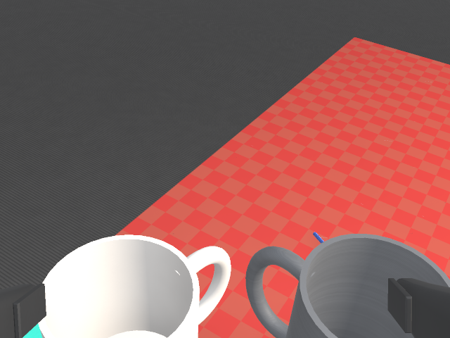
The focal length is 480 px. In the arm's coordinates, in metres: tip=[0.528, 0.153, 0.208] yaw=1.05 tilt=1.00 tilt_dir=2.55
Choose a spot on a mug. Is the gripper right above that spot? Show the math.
Mug: pixel (131, 290)
Spot straight below the gripper: below the image
Offset right in the image ≈ -0.047 m
Offset up in the image ≈ 0.092 m
Image right, in the arm's axes = (cos(yaw), sin(yaw)) = (cos(1.05), sin(1.05)) = (0.498, 0.867)
Image up, in the arm's axes = (-sin(yaw), cos(yaw)) = (-0.867, 0.498)
Move = offset right · image right + offset up · image up = -0.047 · (0.498, 0.867) + 0.092 · (-0.867, 0.498) = (-0.103, 0.005) m
Goal = tip + move = (0.528, 0.153) + (-0.103, 0.005) = (0.425, 0.158) m
Distance to move = √((-0.103)² + 0.005²) = 0.103 m
Lined up (within 0.02 m)? 0.103 ≥ 0.02, so no
